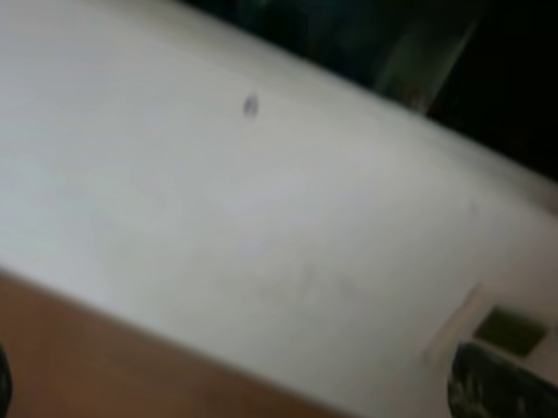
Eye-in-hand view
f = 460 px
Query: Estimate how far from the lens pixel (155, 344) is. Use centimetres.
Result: 57.2 cm
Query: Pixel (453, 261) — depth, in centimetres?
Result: 57.1 cm
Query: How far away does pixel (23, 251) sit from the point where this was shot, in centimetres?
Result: 57.4 cm
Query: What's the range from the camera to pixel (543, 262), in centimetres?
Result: 56.9 cm
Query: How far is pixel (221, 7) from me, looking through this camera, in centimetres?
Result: 48.0 cm
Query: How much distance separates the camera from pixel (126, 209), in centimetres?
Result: 54.8 cm
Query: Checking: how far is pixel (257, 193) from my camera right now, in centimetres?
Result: 53.9 cm
